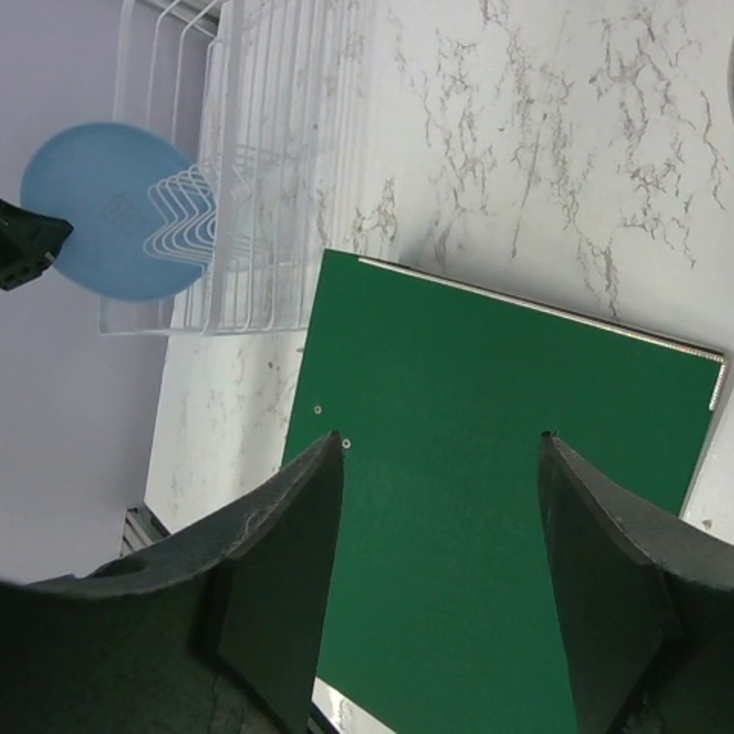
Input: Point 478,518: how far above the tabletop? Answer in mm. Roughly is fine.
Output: 33 millimetres
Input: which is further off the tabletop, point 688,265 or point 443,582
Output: Point 443,582
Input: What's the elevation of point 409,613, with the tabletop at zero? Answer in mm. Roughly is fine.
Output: 41 millimetres
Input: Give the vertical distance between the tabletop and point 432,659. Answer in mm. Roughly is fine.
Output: 34 millimetres
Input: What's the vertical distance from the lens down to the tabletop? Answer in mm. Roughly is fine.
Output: 325 millimetres
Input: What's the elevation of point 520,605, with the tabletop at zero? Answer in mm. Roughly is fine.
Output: 21 millimetres
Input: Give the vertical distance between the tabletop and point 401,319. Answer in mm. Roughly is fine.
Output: 58 millimetres
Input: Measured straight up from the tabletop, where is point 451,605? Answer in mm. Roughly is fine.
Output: 33 millimetres
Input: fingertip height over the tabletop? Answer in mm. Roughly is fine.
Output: 219 millimetres
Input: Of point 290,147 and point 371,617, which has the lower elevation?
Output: Point 290,147
